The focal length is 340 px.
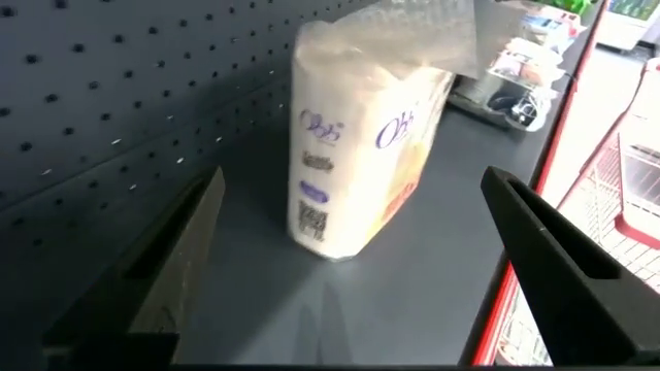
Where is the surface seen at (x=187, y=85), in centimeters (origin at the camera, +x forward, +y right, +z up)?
(28.9, -12.4, 9.2)

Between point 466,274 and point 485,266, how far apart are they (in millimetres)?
21

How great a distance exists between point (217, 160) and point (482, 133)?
343 mm

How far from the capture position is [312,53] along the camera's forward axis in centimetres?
18.4

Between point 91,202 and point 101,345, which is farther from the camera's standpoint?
point 91,202

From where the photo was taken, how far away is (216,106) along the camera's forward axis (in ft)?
1.080

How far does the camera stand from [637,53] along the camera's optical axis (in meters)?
2.733

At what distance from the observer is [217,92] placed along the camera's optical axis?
0.322 meters

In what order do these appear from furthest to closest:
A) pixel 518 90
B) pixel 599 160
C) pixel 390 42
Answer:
pixel 599 160
pixel 518 90
pixel 390 42

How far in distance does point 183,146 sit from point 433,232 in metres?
0.248

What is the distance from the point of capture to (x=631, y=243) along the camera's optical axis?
0.693 metres

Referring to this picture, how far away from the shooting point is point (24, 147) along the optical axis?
0.214 meters

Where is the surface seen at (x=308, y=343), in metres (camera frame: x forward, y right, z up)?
(0.232, -0.015, -0.105)

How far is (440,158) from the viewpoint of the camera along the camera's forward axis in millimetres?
405

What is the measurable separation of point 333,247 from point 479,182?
20.1 centimetres

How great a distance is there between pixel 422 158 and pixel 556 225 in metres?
0.219

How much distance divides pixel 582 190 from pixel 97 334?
45.07 inches

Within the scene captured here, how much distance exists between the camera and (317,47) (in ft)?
0.601

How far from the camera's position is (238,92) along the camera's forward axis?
0.346 metres

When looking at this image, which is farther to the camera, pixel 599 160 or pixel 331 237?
pixel 599 160

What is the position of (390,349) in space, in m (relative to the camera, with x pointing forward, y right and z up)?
(0.234, 0.041, -0.110)

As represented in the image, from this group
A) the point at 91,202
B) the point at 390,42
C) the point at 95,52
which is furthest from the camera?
the point at 91,202
